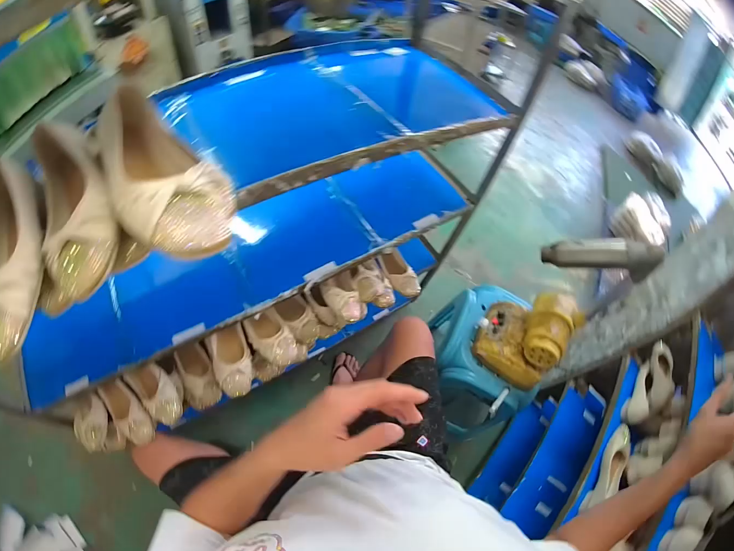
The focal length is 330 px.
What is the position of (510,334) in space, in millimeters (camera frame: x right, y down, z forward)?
(365, 141, 773)

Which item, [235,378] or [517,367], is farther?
[517,367]

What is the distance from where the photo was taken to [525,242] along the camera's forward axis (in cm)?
160.4

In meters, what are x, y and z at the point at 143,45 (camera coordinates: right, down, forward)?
(-1.134, -1.309, 1.192)

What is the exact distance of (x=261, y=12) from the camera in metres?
1.614

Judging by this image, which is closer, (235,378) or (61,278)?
(61,278)

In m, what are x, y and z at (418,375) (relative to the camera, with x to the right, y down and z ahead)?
(0.121, 0.224, 0.730)

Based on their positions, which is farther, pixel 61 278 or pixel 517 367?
pixel 517 367

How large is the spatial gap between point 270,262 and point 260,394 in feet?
2.587

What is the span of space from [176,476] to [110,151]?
61.1 centimetres

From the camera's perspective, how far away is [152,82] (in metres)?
1.388

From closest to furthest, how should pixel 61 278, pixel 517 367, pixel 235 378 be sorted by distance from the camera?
pixel 61 278 → pixel 235 378 → pixel 517 367

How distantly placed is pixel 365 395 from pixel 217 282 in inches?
17.15

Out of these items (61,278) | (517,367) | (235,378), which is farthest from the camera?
(517,367)

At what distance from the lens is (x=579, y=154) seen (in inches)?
86.25

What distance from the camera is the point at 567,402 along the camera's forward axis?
0.861 meters

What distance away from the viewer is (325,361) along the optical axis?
3.916 ft

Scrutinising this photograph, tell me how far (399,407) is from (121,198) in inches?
12.78

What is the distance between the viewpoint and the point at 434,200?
817mm

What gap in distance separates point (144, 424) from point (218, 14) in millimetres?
2587

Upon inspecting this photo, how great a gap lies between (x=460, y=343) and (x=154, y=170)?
0.777m

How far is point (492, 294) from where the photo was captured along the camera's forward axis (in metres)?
0.929

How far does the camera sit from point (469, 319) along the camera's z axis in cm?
86.0
